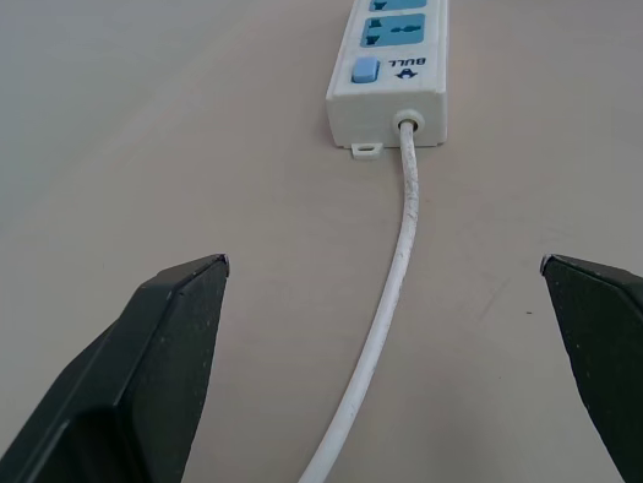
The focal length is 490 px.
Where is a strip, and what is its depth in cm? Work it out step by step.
Location: (392, 41)
Endpoints: (340, 47), (447, 49)
Size in pixels = √((447 - 340)² + (49 - 47)²) = 107 px
True size ≈ 5.3 cm
Distance = focal length · true size / size in pixels = 490 · 5.3 / 107 = 24.3 cm
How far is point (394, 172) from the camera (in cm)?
22.6
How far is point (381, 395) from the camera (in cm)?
15.1
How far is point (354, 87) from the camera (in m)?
0.220
